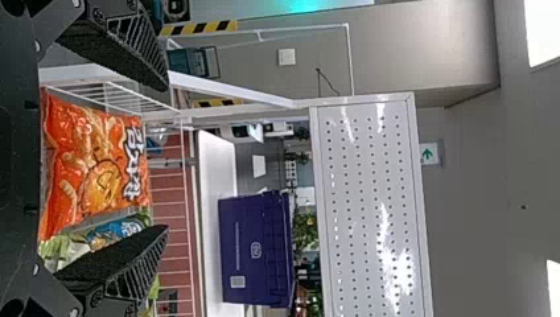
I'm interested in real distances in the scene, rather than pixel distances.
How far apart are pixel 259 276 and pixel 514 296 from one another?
1935 mm

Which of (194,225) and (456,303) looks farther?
(456,303)

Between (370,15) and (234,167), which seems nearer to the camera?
(234,167)

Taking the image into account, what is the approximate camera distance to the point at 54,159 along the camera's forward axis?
0.280 meters

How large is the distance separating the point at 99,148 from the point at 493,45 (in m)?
2.593

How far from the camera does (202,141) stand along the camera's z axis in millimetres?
1308

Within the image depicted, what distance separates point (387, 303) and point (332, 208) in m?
0.200

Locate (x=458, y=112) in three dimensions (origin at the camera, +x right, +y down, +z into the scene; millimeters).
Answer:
(1651, -411, 2621)

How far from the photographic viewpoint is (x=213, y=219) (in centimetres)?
135.0

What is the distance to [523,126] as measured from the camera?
6.126 feet

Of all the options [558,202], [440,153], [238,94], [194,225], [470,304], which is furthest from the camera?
[440,153]

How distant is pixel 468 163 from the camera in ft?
8.204

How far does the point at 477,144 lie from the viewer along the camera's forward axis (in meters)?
2.365

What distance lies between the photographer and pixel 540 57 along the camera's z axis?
5.569 ft

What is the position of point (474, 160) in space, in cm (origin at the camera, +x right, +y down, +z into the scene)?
(165.7, 2.7, 241.5)

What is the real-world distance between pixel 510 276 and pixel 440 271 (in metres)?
1.089

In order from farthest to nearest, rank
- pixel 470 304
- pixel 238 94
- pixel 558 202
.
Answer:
pixel 470 304, pixel 558 202, pixel 238 94

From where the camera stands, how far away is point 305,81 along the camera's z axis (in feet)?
7.256

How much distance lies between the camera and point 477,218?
2.406 metres

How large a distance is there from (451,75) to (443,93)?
189mm

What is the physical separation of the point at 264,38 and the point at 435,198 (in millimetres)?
2458

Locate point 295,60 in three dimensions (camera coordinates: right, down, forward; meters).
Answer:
(0.116, -0.751, 2.206)

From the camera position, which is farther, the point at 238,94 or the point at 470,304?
the point at 470,304
